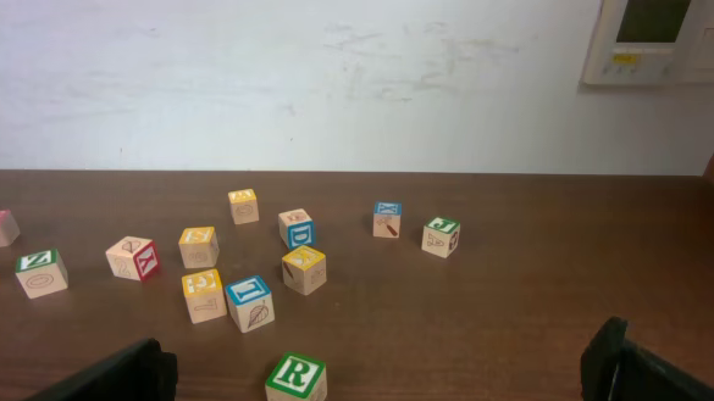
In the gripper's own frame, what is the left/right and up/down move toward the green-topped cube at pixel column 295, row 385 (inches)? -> Go 1.6 inches left and 5.1 inches down.
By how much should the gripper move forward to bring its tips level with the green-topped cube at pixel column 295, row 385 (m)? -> I'd say 0.111 metres.
